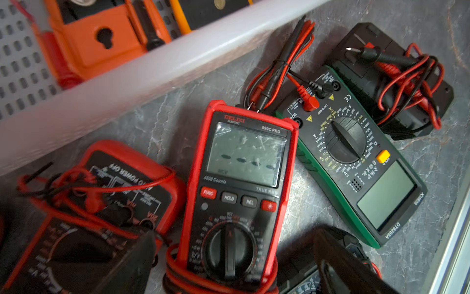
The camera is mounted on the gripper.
Q1. To separate the orange multimeter at (102, 38) from the leads by inserting the gripper between them, on which side of the orange multimeter at (102, 38) does it enter in the image, left or right?
a: right b: left
A1. a

Q2. Swiping the orange multimeter at (102, 38) toward the gripper: right or left, from the camera's view?
a: left b: right
A2. b

Q3. Which way would a fan aimed from the leads at the leads-draped red multimeter at (102, 203) push the air, left or right as seen by the camera?
a: left b: right
A3. a

Q4. Which half of the photo, right or left, would you crop off to keep the part of the basket at (152, 71)?
a: right b: left
A4. a

